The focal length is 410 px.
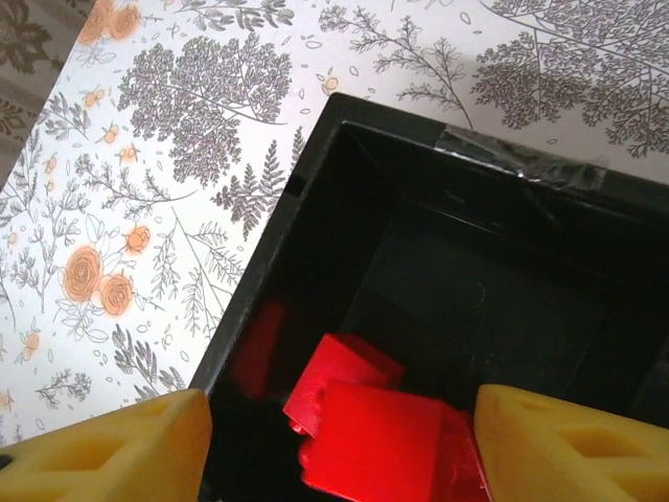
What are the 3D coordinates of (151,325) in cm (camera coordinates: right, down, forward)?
(-11.7, 4.7, 25.4)

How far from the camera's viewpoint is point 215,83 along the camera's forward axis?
0.890 feet

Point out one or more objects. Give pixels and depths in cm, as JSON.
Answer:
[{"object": "black bin", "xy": [304, 231], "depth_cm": 14.2}, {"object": "red plastic bricks", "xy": [376, 440], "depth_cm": 12.4}]

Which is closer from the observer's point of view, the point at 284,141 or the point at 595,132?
the point at 595,132

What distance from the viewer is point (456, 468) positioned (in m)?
0.126

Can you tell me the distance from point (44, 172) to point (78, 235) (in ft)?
0.263

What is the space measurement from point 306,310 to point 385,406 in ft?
0.163

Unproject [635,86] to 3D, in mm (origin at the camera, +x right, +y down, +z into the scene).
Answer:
(127, -70, 172)

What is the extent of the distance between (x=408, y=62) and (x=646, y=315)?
161 millimetres

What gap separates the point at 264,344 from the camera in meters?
0.147

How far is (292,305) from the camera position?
0.502 feet

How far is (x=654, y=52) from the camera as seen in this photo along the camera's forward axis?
0.562 feet

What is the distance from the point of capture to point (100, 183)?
29.9cm

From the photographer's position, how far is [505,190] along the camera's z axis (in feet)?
0.417

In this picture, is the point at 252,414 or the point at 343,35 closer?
the point at 252,414

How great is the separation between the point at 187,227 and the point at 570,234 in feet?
0.692

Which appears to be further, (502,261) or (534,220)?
(502,261)

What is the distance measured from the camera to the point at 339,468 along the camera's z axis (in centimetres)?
12.8
